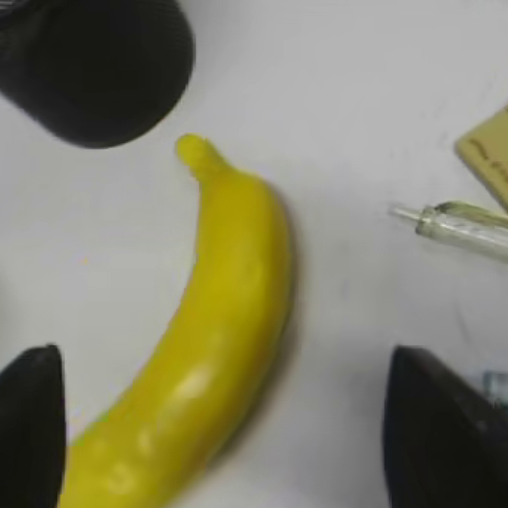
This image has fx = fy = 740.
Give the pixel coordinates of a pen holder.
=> (47, 11)
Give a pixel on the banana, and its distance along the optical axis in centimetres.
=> (205, 350), 25 cm
